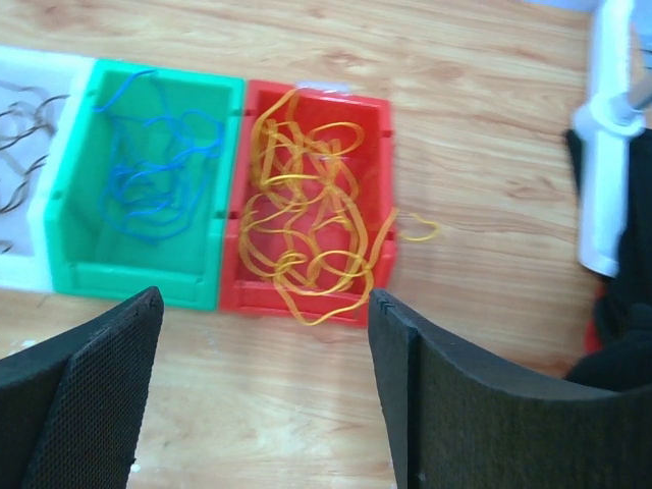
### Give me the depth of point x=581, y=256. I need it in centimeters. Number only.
43.1

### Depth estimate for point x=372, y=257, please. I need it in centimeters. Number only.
32.4

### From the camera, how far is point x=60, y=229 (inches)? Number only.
11.1

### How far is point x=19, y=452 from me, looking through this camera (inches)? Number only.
2.5

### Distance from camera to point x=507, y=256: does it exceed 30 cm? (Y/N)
Y

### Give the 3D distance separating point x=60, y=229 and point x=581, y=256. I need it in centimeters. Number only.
44.3

